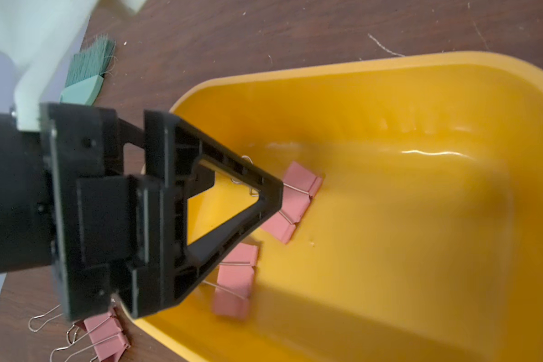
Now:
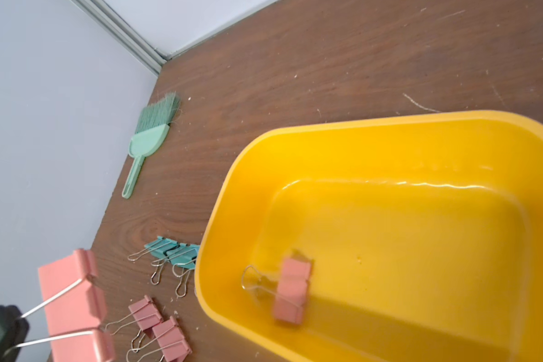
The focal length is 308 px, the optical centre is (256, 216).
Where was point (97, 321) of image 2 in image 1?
moved
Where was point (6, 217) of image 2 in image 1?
out of view
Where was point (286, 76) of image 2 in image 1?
[234, 13]
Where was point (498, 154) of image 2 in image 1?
[481, 112]
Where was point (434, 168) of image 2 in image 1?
[401, 130]
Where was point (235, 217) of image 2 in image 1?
hidden
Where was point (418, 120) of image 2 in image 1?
[383, 66]
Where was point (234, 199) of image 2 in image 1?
hidden
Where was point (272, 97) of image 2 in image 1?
[217, 41]
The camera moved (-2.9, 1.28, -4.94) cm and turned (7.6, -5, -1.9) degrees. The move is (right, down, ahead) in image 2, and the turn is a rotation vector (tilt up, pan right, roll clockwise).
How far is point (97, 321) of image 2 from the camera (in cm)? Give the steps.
Match in image 1: it moved, so can't triangulate
Depth by eye ≈ 13.5 cm
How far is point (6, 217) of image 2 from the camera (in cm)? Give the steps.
Match in image 1: out of view, so can't triangulate
Depth by eye ≈ 52.7 cm
